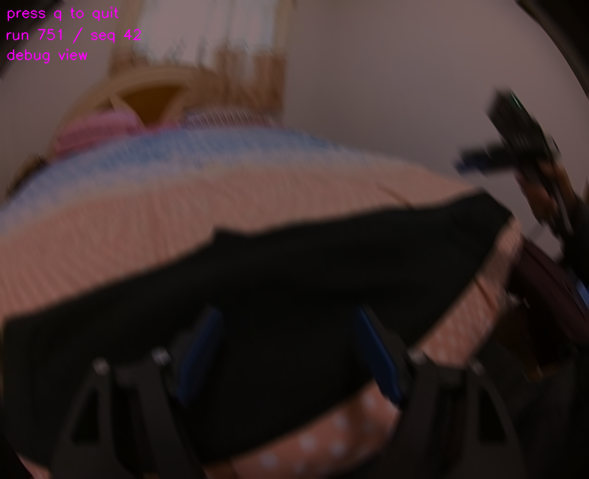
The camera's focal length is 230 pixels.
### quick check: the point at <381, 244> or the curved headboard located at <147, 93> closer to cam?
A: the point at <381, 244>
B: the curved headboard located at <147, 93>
A

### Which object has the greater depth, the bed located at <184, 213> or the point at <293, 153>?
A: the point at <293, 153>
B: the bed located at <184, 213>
A

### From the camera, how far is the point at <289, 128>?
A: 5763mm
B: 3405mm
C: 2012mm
C

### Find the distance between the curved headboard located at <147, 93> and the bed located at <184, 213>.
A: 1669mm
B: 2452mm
A

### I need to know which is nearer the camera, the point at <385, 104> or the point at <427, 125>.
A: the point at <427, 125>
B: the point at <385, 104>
A

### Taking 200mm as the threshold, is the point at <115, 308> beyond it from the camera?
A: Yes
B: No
B

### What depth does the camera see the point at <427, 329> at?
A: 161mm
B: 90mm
A

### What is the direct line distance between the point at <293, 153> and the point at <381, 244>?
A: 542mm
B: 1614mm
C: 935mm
A

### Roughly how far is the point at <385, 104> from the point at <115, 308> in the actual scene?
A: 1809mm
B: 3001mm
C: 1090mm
A

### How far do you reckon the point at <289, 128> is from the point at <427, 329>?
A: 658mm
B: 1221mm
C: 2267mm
C

